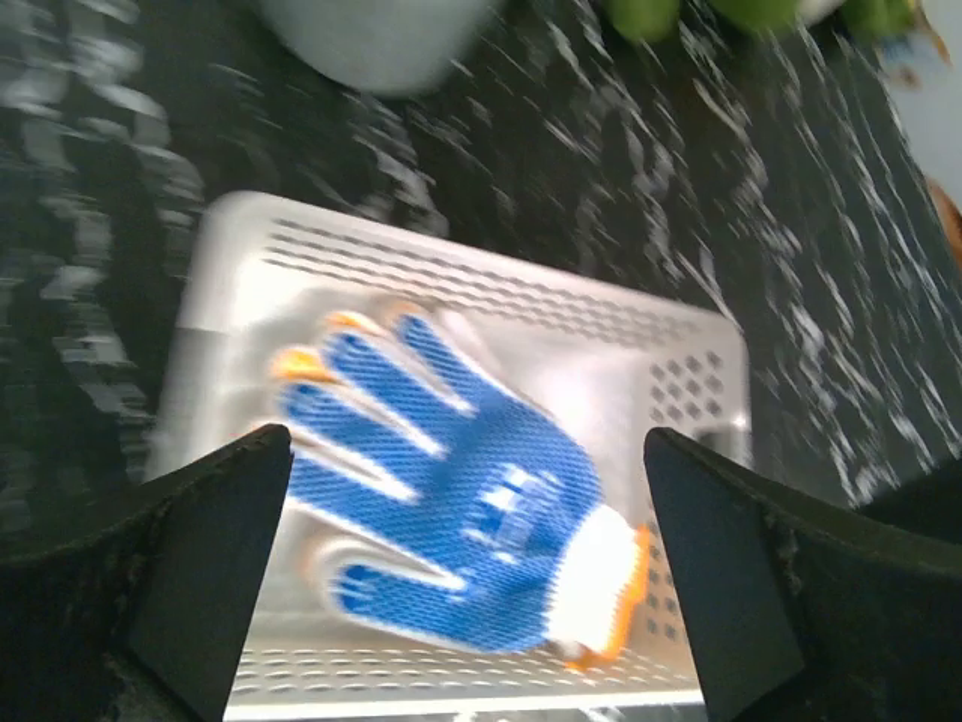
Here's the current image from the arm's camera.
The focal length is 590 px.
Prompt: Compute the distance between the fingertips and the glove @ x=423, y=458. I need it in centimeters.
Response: Around 15.7 centimeters

